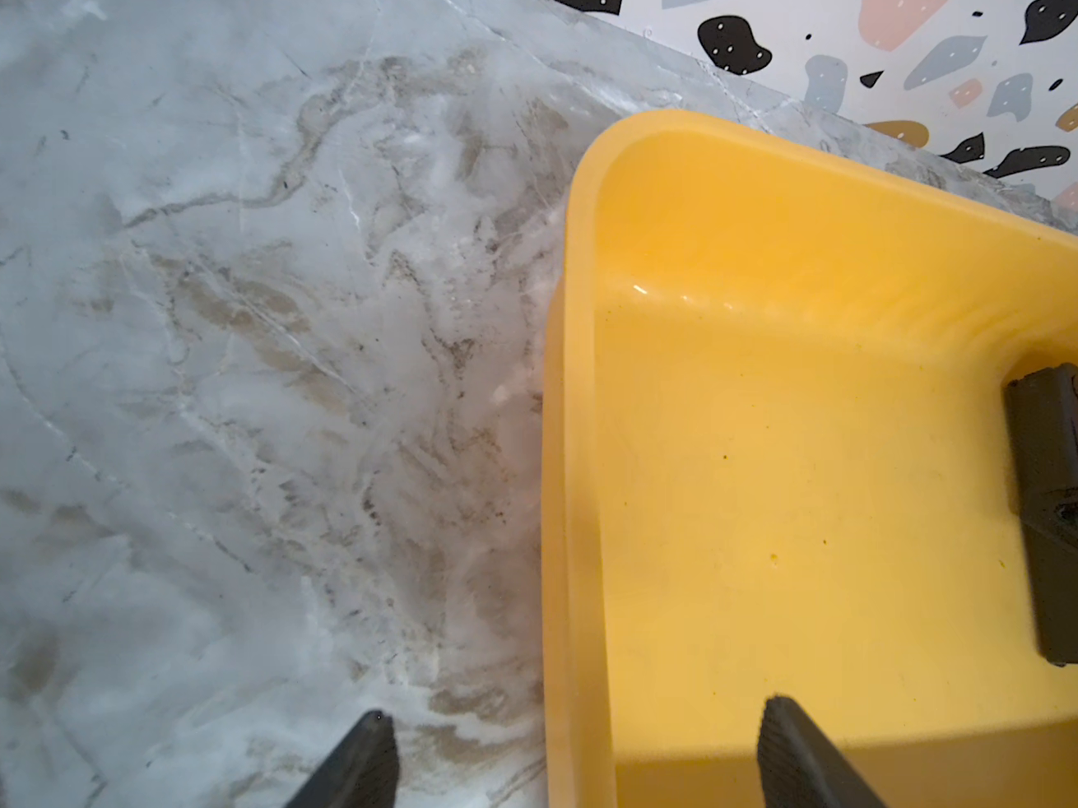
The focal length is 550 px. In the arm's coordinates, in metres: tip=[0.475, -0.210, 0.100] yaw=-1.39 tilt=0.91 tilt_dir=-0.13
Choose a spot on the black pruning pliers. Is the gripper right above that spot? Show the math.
Black pruning pliers: pixel (1054, 438)
Spot straight below the gripper: (470, 703)
Error right in the picture ≈ 0.263 m
Error up in the picture ≈ 0.099 m
Picture right, in the arm's axes = (cos(yaw), sin(yaw)) = (cos(-1.39), sin(-1.39)) = (0.180, -0.984)
Picture up, in the arm's axes = (-sin(yaw), cos(yaw)) = (0.984, 0.180)
Move = error right * picture right + error up * picture up = 0.263 * (0.180, -0.984) + 0.099 * (0.984, 0.180) = (0.145, -0.241) m
New position = tip + move = (0.475, -0.210) + (0.145, -0.241) = (0.620, -0.451) m
Distance to move = sqrt(0.145^2 + (-0.241)^2) = 0.281 m
Lined up (within 0.02 m)? 0.281 >= 0.02, so no
